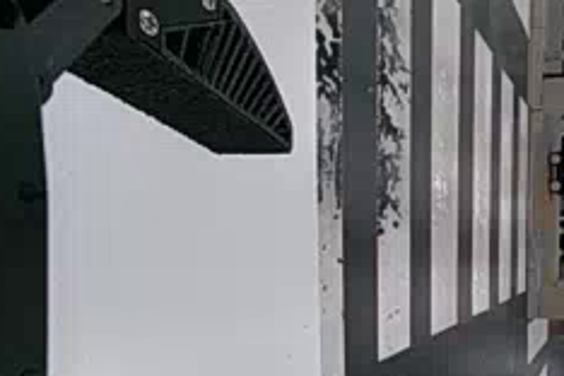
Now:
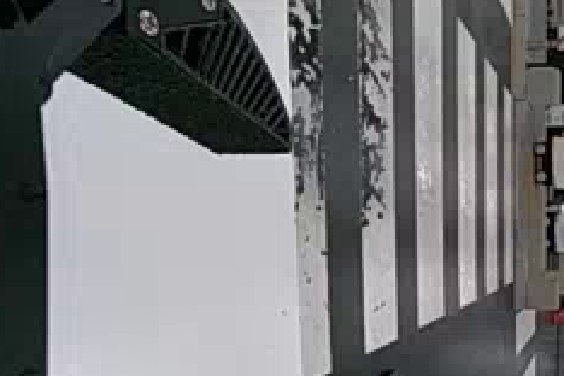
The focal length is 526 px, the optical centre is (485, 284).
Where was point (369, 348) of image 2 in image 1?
[382, 355]
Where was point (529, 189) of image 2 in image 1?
[543, 198]
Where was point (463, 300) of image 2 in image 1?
[476, 309]
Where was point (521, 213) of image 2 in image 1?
[535, 222]
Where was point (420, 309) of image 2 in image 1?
[433, 318]
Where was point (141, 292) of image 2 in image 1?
[175, 309]
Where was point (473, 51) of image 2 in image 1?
[490, 61]
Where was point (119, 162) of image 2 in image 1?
[159, 188]
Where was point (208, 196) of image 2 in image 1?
[238, 217]
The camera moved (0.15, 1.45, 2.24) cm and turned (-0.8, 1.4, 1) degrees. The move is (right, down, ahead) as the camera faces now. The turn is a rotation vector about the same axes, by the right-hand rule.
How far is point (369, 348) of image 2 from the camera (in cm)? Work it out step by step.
Match in image 1: (382, 355)
Lens distortion: small
Corrected for the turn = (382, 355) rotated by (0.8, -1.4, -1) degrees = (370, 350)
Disparity in y = 350 - 348 = 2 px, too small to triangulate
Estimated depth ≈ 260.8 cm
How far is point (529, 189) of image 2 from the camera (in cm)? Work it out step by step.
Match in image 1: (543, 198)
Lens distortion: small
Corrected for the turn = (543, 198) rotated by (0.8, -1.4, -1) degrees = (529, 190)
Disparity in y = 190 - 189 = 1 px, too small to triangulate
Estimated depth ≈ 722.9 cm
